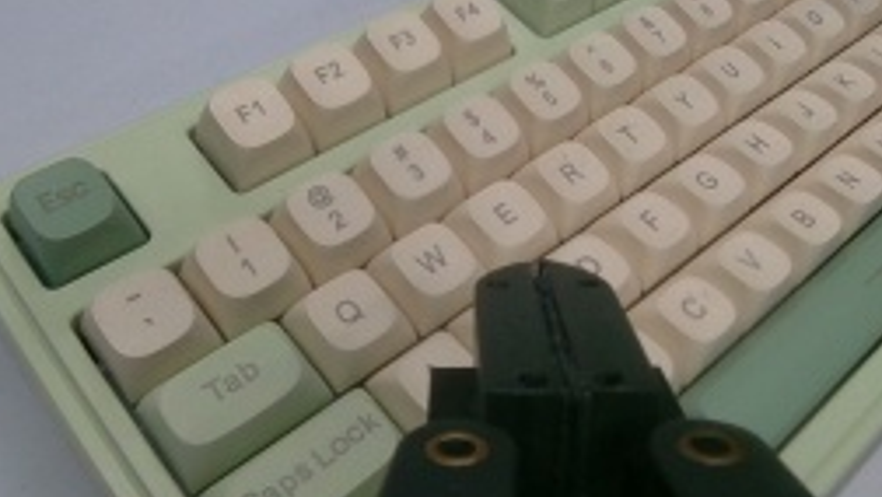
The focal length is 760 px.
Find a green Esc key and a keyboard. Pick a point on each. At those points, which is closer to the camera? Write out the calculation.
Green Esc key: at (75, 225), depth ≈ 13.1 cm
Keyboard: at (747, 106), depth ≈ 18.3 cm
Comparison: 13.1 < 18.3
Closer to the camera: green Esc key
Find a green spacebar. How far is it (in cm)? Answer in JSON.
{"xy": [761, 390], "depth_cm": 13.8}
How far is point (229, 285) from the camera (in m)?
0.131
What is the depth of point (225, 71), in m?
0.210
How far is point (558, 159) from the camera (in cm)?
16.1
